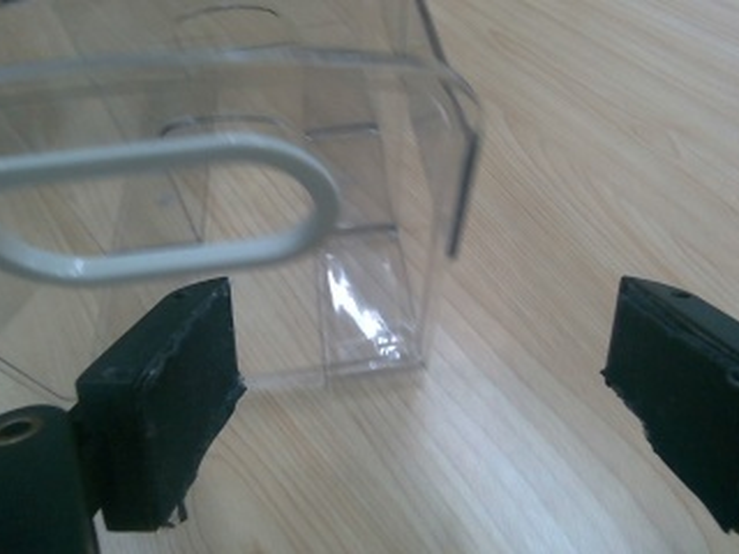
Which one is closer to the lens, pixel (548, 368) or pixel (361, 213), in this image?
Pixel (548, 368).
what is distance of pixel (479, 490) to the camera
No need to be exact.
0.18 meters.
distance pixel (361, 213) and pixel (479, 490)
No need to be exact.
0.14 meters.
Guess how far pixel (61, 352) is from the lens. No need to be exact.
0.22 meters.
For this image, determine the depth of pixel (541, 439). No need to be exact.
0.19 meters.
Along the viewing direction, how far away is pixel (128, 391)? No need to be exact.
0.06 meters.
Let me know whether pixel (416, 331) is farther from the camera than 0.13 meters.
Yes.
